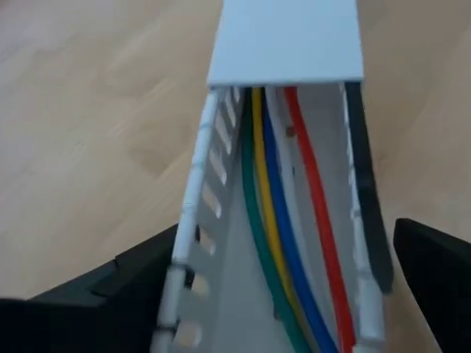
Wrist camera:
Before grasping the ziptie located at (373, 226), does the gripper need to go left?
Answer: no
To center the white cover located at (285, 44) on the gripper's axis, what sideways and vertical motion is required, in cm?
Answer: 0.6 to the left and 6.1 up
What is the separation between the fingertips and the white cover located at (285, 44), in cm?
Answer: 6.4
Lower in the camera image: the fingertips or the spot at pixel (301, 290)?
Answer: the spot at pixel (301, 290)
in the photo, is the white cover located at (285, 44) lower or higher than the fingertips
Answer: higher
